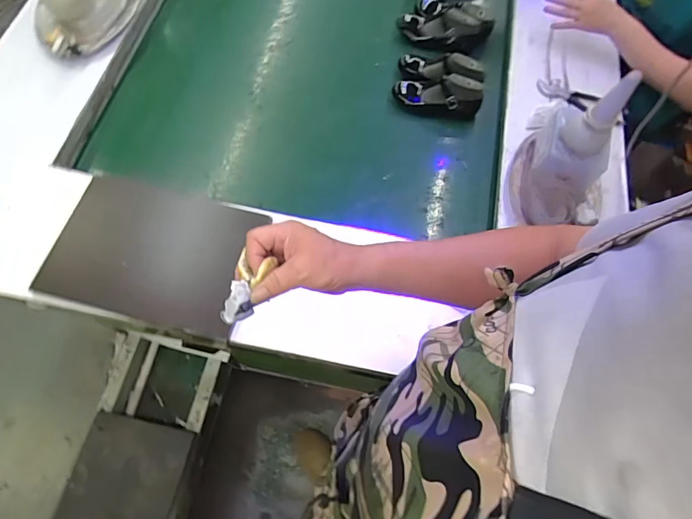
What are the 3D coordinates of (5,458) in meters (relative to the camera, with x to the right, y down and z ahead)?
(-1.023, 0.599, 1.331)

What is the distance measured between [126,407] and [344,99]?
0.950 meters

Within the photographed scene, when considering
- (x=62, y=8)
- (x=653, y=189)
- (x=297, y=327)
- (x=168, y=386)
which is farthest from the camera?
(x=653, y=189)

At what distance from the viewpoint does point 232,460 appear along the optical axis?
1.334 m

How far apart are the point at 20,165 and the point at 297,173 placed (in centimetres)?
53.1

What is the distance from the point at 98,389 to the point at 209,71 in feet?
3.476

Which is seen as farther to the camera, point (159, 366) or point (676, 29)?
point (159, 366)

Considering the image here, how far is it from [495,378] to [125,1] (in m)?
1.114

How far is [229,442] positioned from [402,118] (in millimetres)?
1050

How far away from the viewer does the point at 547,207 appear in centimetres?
79.0

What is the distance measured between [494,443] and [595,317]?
3.44 inches

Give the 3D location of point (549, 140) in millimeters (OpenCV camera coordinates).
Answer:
(367, -214, 793)

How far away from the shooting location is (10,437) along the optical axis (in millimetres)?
1354

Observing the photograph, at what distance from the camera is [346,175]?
938mm

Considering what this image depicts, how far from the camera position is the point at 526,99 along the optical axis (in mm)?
931

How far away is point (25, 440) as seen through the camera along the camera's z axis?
1361 millimetres

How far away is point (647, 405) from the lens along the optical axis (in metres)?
0.176

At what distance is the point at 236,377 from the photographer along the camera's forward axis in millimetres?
1315

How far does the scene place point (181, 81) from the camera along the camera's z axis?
117.9cm

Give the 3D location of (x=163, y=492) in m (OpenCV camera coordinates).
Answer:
(-0.430, 0.548, 1.039)

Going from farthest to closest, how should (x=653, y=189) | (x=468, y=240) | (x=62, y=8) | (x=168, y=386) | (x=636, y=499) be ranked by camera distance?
(x=653, y=189) > (x=168, y=386) > (x=62, y=8) > (x=468, y=240) > (x=636, y=499)

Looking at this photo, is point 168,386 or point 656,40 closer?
point 656,40

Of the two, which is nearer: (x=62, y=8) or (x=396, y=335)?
(x=396, y=335)
